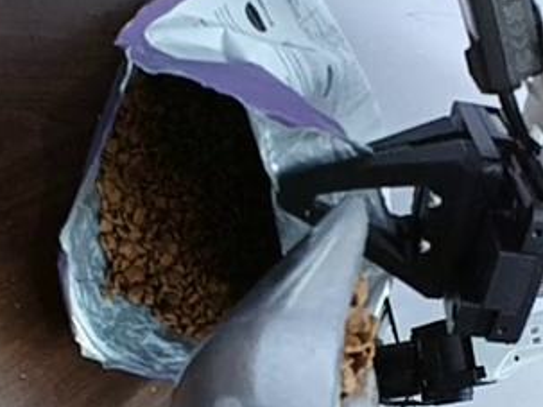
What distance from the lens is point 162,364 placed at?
269 mm

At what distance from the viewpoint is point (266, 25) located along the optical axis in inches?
12.06

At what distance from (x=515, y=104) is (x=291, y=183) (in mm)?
95

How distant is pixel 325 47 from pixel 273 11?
0.114 feet

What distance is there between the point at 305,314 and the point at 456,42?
72.5cm

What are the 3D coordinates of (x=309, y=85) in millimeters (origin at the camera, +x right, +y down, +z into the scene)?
(18, -57, 286)

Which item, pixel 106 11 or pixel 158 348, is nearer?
pixel 158 348

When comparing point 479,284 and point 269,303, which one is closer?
point 269,303

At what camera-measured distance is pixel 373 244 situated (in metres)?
0.244

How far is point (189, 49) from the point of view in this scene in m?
0.246

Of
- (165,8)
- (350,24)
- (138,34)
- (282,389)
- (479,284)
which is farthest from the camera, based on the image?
(350,24)

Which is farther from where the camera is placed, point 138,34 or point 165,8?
point 165,8

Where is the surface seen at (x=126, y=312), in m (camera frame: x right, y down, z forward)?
(-0.068, 0.050, 0.273)

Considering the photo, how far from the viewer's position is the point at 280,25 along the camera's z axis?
0.313m

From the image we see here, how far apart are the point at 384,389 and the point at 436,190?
0.453 m

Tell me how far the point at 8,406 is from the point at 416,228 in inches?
7.38

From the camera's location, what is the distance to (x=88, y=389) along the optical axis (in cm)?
27.8

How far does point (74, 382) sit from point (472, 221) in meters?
0.195

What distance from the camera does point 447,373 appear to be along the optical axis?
0.566m

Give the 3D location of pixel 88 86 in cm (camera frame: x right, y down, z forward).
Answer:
(-10.8, -6.9, 34.3)

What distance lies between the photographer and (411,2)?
759 millimetres

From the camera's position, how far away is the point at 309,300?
10.9 cm

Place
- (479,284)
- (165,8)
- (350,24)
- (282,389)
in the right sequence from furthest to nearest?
(350,24) → (165,8) → (479,284) → (282,389)
